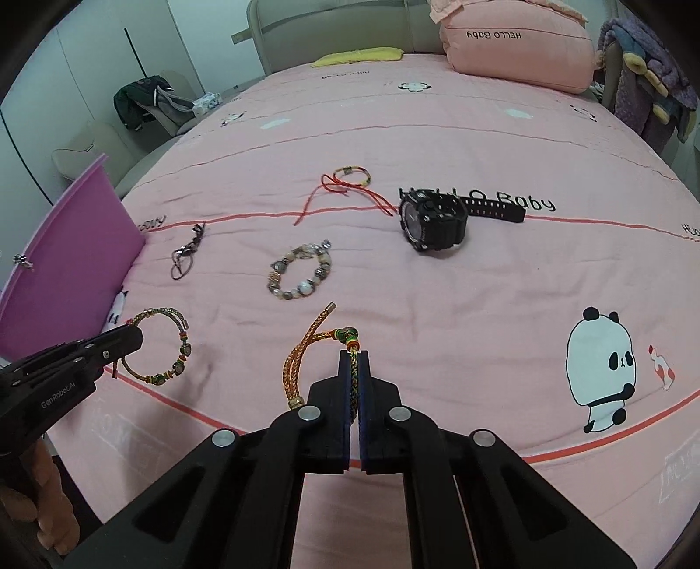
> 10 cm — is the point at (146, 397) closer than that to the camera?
No
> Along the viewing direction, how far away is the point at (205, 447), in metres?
0.059 m
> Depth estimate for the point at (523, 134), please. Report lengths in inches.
14.0 in
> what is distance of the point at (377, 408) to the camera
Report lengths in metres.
0.085 m
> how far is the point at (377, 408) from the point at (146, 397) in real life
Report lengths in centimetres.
25.1 cm
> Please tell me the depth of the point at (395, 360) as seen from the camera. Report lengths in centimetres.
18.1 cm
